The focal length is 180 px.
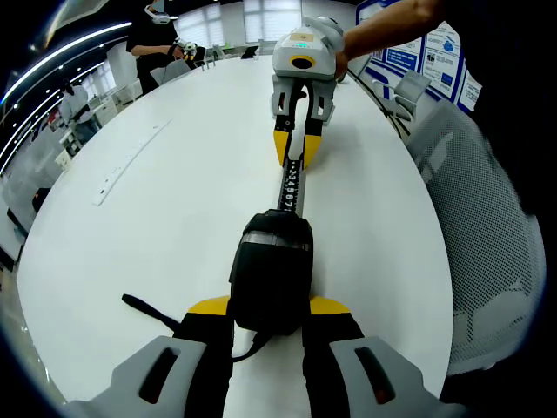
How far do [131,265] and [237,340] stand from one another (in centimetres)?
16.4

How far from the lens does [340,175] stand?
25.7 cm

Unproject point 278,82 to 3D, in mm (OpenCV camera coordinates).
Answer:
(5, -174, 203)

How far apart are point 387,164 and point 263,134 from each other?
0.776ft

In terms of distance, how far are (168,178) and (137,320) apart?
221 mm

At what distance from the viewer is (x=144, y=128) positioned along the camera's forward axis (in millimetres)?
420

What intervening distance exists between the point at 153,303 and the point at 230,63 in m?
1.578

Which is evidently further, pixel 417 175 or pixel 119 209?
pixel 417 175

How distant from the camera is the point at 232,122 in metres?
0.367

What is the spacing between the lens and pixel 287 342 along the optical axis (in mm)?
135

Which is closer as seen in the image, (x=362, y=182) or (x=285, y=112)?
(x=285, y=112)

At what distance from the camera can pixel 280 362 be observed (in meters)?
0.124

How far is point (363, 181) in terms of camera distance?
25.1cm

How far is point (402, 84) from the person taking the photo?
4.413 feet

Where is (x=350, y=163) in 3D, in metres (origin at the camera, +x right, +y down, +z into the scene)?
(0.123, -0.080, 0.275)

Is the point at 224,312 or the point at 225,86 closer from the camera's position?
the point at 224,312

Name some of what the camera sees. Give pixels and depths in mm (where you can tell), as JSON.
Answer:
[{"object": "blade", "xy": [293, 185], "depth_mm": 234}, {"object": "mesh chair", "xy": [487, 219]}]

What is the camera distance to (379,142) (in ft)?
1.039
